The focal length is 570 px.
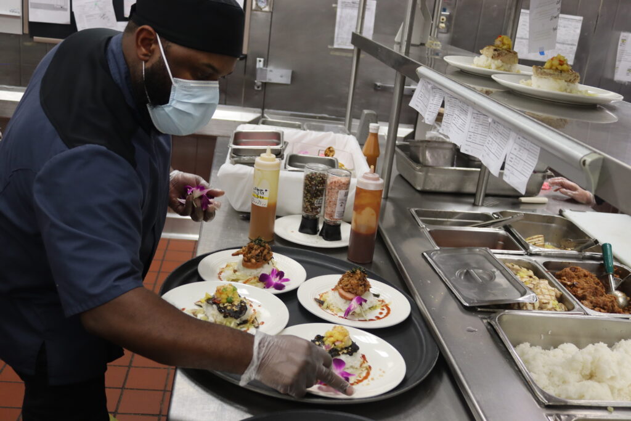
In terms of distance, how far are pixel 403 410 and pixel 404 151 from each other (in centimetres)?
189

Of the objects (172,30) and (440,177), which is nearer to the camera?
(172,30)

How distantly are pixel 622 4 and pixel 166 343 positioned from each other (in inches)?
201

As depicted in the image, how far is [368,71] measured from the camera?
4723mm

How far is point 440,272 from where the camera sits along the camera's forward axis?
6.25 ft

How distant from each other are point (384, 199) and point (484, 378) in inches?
52.0

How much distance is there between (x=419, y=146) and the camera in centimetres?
294

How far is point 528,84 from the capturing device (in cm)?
144

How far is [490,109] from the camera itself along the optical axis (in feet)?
4.24

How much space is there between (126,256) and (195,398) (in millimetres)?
370

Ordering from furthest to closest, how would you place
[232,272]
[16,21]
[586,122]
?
[16,21]
[232,272]
[586,122]

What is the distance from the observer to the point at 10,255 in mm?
1386

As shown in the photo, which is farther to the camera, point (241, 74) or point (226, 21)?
point (241, 74)

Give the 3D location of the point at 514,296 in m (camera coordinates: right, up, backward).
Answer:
(0.61, -0.26, -1.73)

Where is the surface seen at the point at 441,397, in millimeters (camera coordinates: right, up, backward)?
(307, -455, -1382)

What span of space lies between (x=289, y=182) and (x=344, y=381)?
1135mm

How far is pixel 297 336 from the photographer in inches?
57.1

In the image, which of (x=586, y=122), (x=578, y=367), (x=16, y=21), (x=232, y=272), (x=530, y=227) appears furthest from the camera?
(x=16, y=21)

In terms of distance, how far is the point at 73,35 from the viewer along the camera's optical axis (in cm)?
145

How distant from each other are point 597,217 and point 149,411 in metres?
2.27

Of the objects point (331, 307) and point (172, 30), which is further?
point (331, 307)

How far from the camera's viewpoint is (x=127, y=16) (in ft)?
15.0

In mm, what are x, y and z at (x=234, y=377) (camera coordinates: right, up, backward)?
(-189, -390, -1323)
